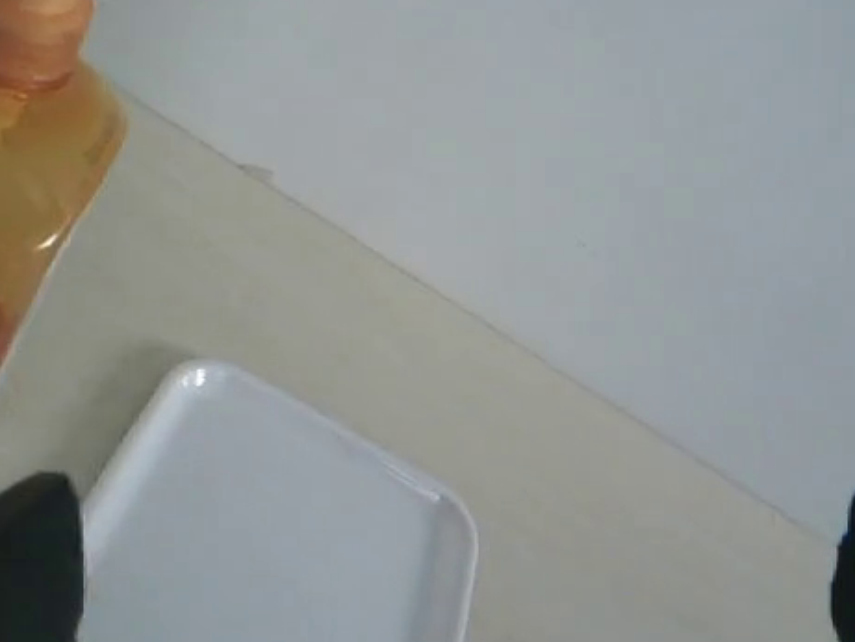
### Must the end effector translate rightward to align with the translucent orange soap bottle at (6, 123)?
no

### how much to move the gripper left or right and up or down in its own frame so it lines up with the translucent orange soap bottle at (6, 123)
left: 4.7 in; up: 1.2 in

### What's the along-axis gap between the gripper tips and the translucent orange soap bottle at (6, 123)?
roughly 5.3 in

